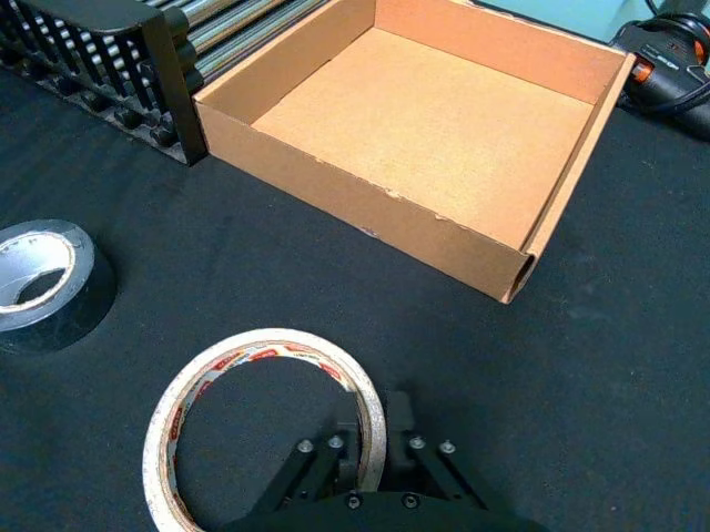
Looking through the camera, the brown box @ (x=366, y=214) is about 9 inches away.
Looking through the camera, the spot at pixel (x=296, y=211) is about 10 inches away.
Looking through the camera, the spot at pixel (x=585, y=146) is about 9 inches away.
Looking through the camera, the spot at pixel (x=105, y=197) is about 10 inches away.
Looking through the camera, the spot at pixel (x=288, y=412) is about 7 inches away.
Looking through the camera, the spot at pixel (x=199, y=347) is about 8 inches away.
